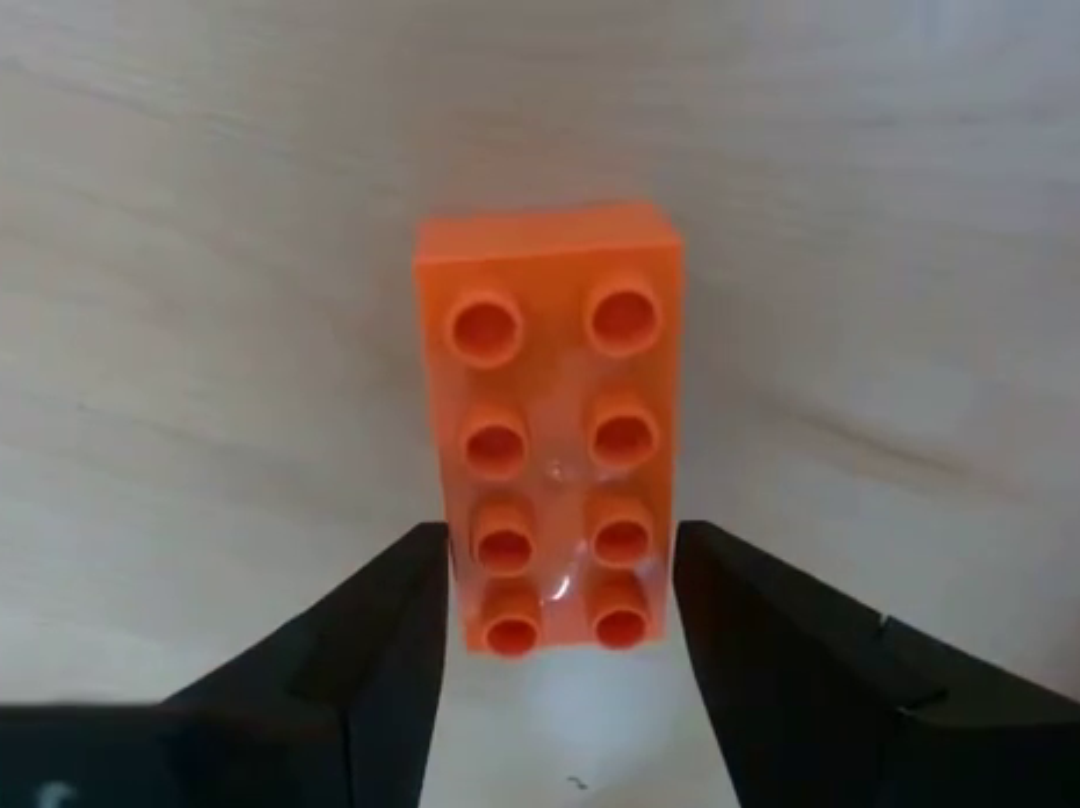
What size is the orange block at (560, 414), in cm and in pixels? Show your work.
Physical span: about 6.0 cm
Edges: (543, 212), (580, 643)
Span in the image = sqrt((580 - 543)^2 + (643 - 212)^2) = 433 px
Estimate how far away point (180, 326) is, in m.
0.108
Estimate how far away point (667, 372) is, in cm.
9.1
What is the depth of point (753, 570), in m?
0.087
